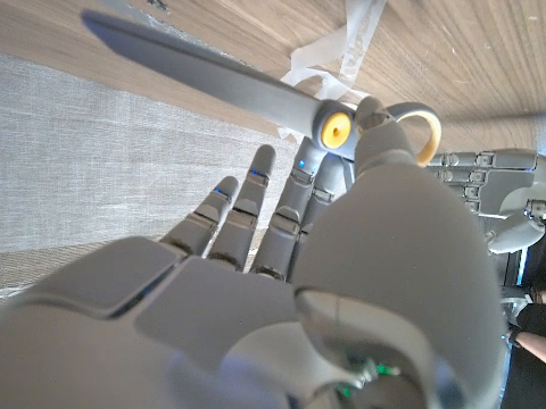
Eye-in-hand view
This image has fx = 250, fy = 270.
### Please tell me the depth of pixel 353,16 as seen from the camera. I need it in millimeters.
Roughly 189 mm.

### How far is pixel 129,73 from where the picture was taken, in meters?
Roughly 0.384 m.

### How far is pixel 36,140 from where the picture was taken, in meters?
Roughly 0.414 m.

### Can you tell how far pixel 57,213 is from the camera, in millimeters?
Roughly 432 mm.

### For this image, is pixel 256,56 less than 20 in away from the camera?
Yes.

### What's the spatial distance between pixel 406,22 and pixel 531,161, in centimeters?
Roughly 27.6 cm.

